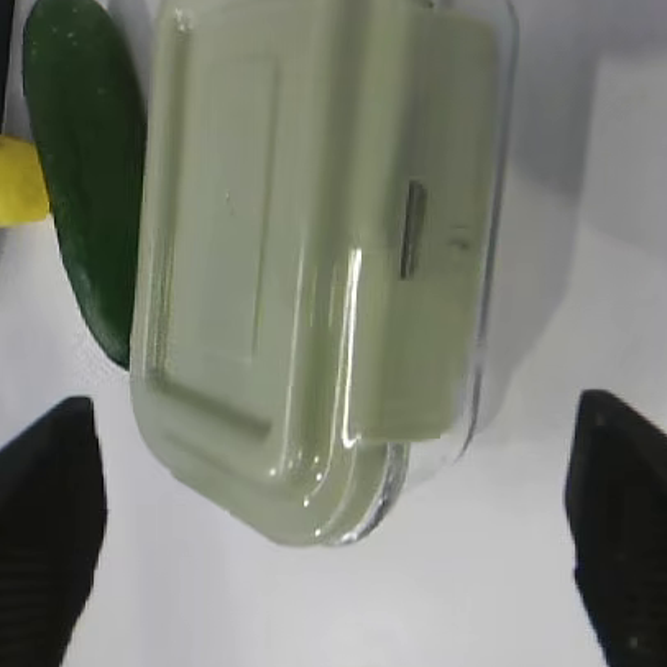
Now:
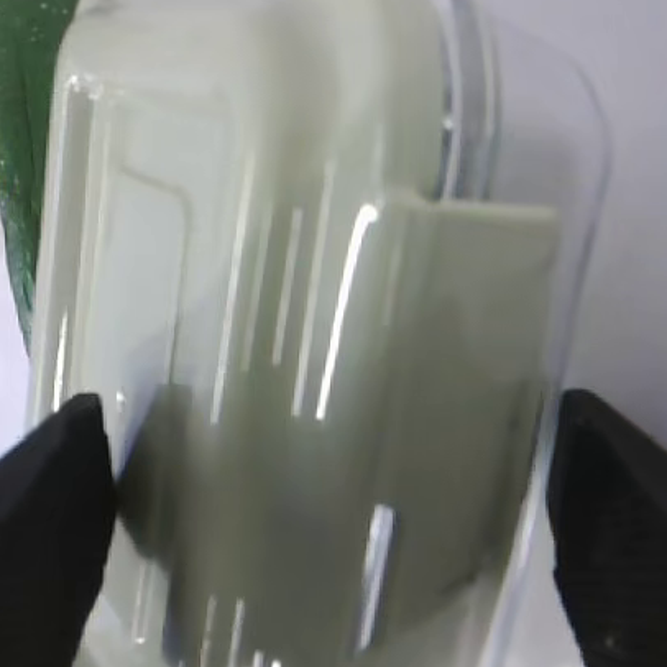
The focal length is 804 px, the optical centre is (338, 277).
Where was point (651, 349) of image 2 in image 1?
[573, 116]
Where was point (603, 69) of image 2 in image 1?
out of view
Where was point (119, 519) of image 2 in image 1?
on the gripper
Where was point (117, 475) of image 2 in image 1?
on the gripper
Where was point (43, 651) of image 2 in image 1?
on the gripper
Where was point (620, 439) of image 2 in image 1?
on the gripper
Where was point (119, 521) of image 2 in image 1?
on the gripper
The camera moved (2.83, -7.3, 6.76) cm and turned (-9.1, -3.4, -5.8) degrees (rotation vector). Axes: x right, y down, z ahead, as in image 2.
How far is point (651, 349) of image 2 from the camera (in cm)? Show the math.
Match in image 1: (573, 116)
Lens distortion: small
Corrected for the turn = (573, 116) rotated by (9.1, 3.4, 5.8) degrees = (660, 2)
Disparity in y = 2 - 349 = -347 px
Pixels from centre = 2 - 277 = -275 px
Depth = (focal length · move down - pixels from centre · move ahead) / disparity = (804 · (-7.3) - (-275) · 6.76) / (-347) = (-5869.2 - (-1859)) / (-347) = -4010.2 / (-347) = 11.6 cm
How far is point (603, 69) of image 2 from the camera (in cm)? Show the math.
Match in image 1: out of view, so can't triangulate
Depth ≈ 12.2 cm
